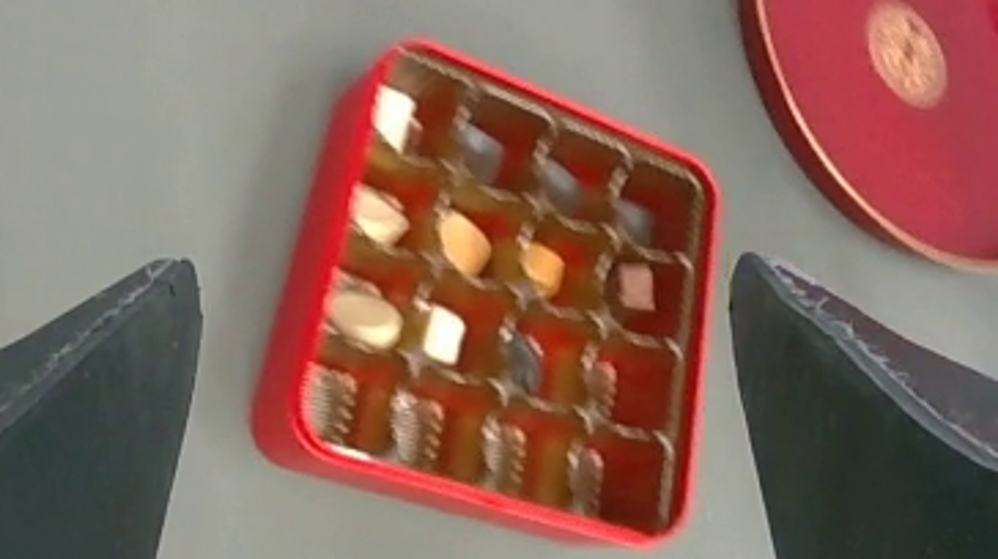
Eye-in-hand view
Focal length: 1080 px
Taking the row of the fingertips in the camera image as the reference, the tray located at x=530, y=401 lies below it.
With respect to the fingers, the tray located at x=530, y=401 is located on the right.
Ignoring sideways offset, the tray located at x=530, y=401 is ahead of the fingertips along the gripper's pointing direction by 0.143 metres.
